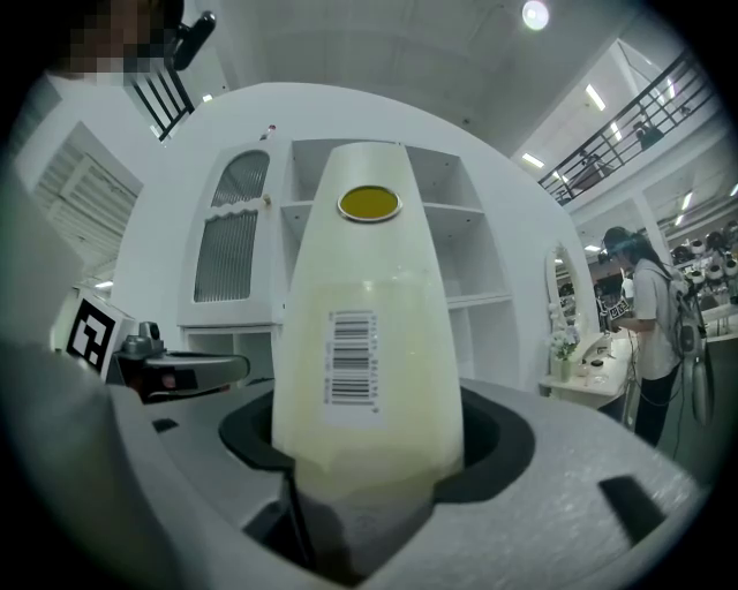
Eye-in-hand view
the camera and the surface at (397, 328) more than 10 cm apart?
no

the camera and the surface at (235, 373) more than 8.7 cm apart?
yes

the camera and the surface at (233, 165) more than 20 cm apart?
yes

